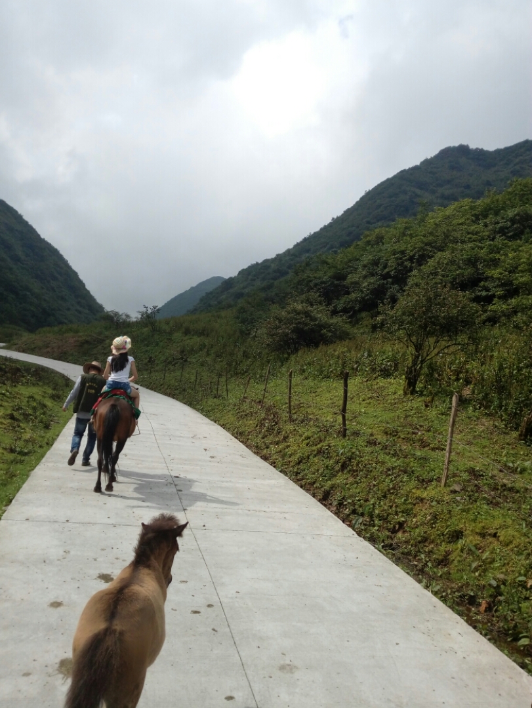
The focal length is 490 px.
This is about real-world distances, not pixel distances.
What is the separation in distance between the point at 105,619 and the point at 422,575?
13.0 ft

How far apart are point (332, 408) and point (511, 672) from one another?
802 cm

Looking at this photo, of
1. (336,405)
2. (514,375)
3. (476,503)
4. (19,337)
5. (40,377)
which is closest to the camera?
(476,503)

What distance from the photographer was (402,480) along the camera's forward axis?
6750 mm

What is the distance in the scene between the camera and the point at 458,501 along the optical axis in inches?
232

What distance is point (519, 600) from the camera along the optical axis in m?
4.36

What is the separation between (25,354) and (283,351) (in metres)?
22.6

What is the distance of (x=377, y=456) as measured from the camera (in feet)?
25.2

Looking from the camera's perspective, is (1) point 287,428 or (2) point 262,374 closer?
(1) point 287,428

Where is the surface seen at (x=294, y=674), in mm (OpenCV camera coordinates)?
(174, 1984, 3045)

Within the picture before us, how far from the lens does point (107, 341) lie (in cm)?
3897

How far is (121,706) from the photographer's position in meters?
1.93

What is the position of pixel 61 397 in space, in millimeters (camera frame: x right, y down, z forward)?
(-6056, 1291, 14586)

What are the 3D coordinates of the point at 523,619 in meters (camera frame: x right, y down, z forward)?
(2.18, 2.25, 4.17)

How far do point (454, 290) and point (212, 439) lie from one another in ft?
22.7

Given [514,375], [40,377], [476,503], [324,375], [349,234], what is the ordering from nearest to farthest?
1. [476,503]
2. [514,375]
3. [324,375]
4. [40,377]
5. [349,234]

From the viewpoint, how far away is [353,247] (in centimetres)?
3900

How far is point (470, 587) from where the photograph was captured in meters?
4.73

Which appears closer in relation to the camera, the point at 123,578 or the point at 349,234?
the point at 123,578

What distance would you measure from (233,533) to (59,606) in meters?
2.27

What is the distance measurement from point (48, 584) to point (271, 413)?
8.94 meters

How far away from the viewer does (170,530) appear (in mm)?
2719

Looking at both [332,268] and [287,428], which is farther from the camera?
[332,268]
